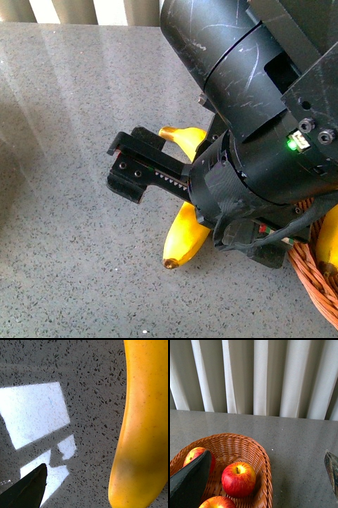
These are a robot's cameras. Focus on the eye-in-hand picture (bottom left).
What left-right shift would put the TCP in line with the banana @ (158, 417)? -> 2.0 centimeters right
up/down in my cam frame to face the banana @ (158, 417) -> up
